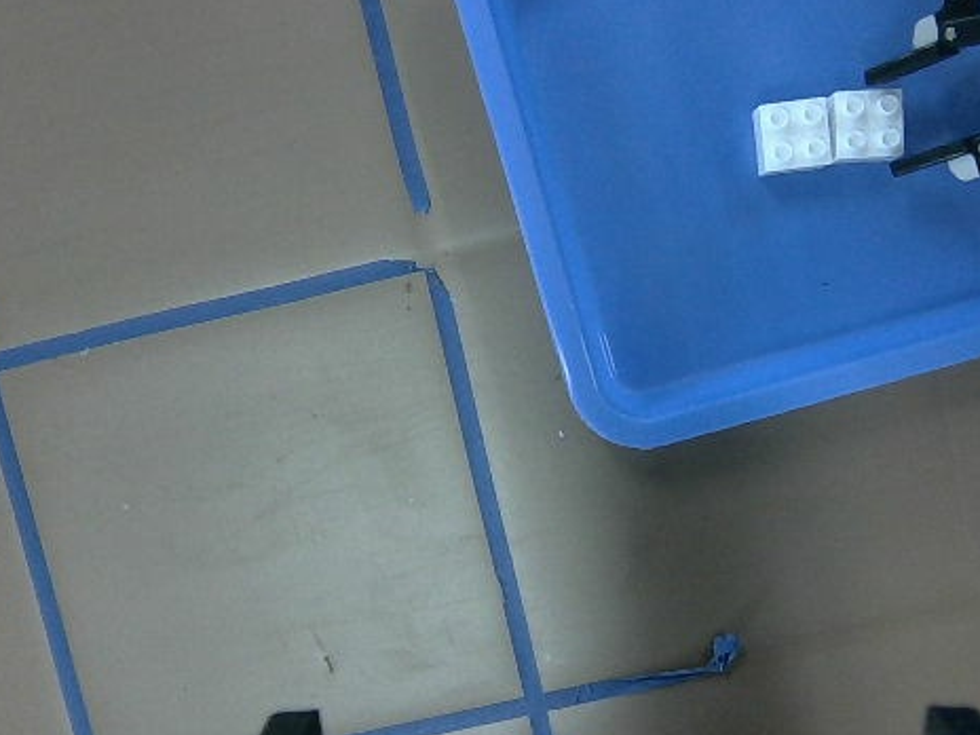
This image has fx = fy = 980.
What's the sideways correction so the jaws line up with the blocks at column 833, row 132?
12.0 centimetres to the right
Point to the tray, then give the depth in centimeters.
column 505, row 68, 45.9 centimetres
